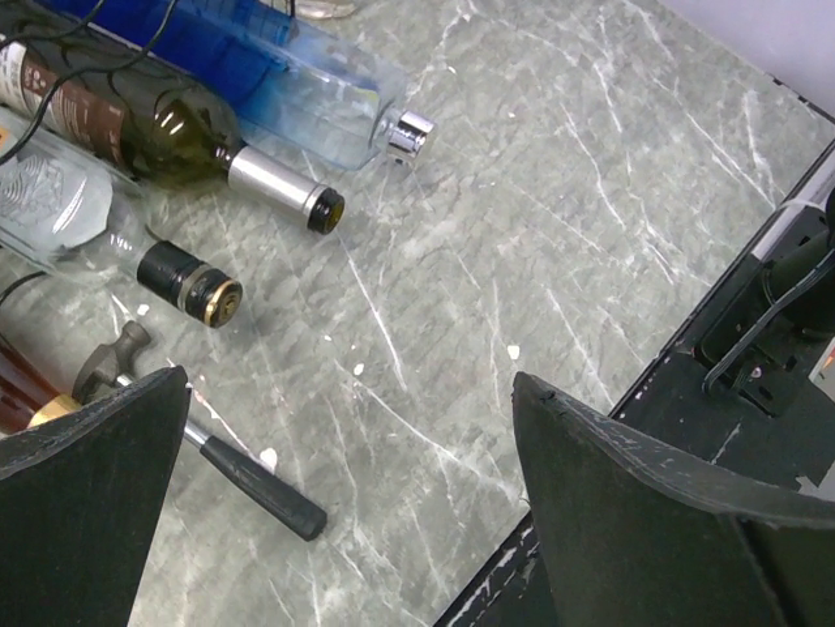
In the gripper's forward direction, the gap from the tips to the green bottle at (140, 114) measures two hundred twenty millimetres.
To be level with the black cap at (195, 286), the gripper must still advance one hundred fourteen millimetres.
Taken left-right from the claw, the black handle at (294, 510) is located thirty-seven millimetres left.
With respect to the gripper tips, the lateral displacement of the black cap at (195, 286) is eighty-six millimetres left.
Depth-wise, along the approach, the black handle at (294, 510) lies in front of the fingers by thirty-two millimetres.
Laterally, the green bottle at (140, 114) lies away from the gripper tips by one hundred thirty-three millimetres left.
